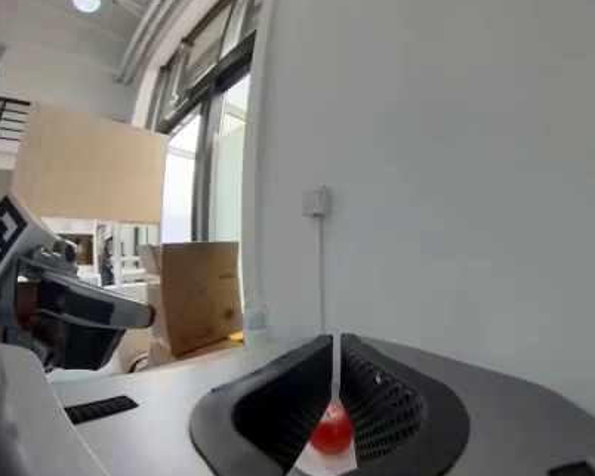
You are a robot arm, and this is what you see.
### Between the point at column 419, row 111 and the apple at column 329, row 432, how far is it in inches? Roughly is fine.
30 in

### Find the distance between the apple at column 329, row 432 and the camera. Use inches. Roughly is fine.
13 in

### Let me know how far beyond the point at column 427, row 265 the point at column 181, row 339 sits along the viewing direction. Use inches. Roughly is fine.
13 in

